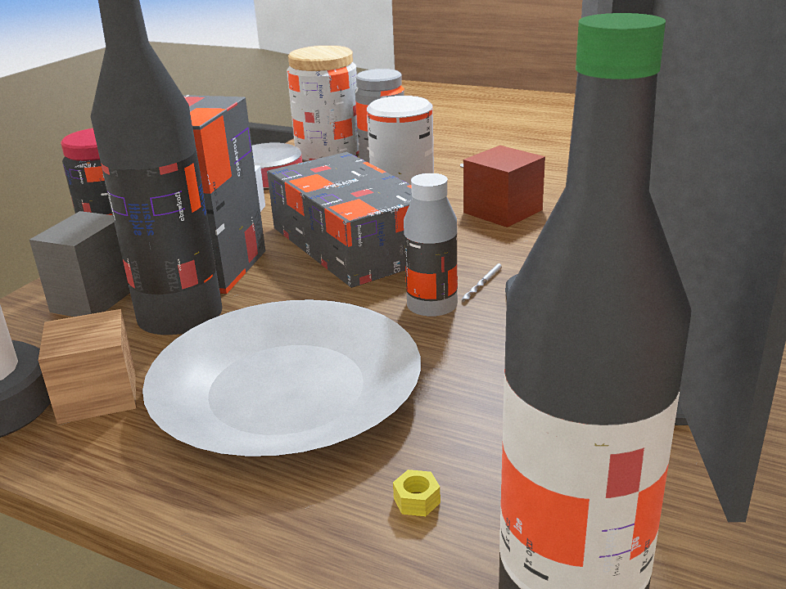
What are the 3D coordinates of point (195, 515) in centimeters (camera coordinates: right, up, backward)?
(-12.3, -13.8, -50.5)

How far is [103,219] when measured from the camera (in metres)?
0.742

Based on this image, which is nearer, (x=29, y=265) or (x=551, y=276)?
(x=551, y=276)

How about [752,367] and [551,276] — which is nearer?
[551,276]

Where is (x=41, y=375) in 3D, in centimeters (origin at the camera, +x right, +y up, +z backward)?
(-25.9, -6.0, -59.8)

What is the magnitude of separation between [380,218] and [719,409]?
41.5cm

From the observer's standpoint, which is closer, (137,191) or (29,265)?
(137,191)

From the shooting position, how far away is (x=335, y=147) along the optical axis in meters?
1.053

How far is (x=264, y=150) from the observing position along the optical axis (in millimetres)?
1019

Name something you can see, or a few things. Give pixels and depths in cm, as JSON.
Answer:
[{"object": "plate", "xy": [282, 378], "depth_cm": 62.7}]

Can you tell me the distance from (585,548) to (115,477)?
32.5 cm

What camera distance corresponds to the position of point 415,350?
62.0cm

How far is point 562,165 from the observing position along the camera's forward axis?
1.026 m

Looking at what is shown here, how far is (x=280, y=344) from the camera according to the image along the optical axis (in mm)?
669

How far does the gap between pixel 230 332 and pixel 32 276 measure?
93.20 inches

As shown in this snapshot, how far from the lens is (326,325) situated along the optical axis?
678mm

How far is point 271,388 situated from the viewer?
615 mm

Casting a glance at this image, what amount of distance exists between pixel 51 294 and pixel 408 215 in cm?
33.3
